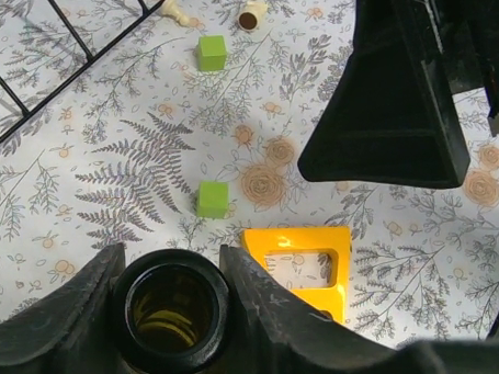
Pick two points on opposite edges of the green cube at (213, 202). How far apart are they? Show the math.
Actual size ~ 3.1 cm
Edges: (212, 217), (215, 182)
Size in the image = sqrt((215 - 212)**2 + (217 - 182)**2) = 35 px
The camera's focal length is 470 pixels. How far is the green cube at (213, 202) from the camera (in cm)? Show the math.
Depth = focal length * actual size / size in the image = 470 * 3.1 / 35 = 41.6 cm
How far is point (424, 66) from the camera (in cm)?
16.1
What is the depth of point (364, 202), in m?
0.45
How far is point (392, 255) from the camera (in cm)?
42.9
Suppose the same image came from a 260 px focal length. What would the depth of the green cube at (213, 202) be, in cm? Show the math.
Depth = focal length * actual size / size in the image = 260 * 3.1 / 35 = 23.0 cm
